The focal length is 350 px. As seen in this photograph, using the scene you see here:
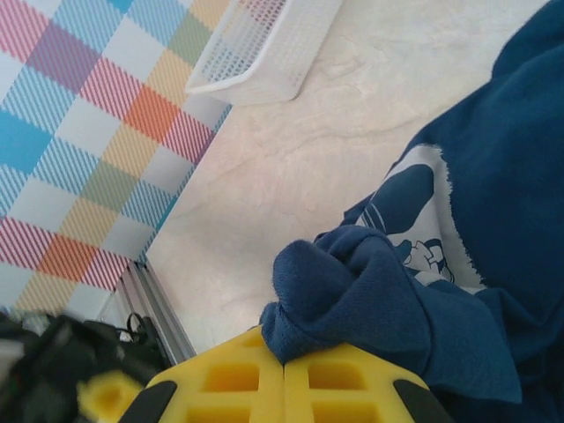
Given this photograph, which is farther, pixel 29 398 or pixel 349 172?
pixel 349 172

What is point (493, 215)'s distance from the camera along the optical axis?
0.791 ft

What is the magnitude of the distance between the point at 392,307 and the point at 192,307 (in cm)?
48.8

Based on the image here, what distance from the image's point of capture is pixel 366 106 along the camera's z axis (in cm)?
44.0

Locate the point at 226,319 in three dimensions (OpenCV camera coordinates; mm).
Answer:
(-67, 141, 458)

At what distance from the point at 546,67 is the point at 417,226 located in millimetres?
140

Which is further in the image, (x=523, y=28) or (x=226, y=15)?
(x=226, y=15)

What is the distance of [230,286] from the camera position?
0.482 metres

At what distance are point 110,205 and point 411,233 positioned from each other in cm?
64.1

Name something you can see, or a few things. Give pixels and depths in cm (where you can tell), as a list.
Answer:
- basket (264, 44)
- t-shirt (388, 300): 8.1 cm

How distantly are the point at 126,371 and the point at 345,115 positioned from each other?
391mm

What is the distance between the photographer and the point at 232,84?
51.3 centimetres

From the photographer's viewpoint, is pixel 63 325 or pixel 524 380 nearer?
pixel 63 325

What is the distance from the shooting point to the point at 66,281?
0.722 metres

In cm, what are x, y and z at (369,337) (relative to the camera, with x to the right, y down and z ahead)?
(2.1, 2.8, 7.9)

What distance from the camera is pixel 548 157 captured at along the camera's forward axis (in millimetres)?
228

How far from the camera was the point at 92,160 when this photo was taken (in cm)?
68.2

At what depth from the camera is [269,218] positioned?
0.485m
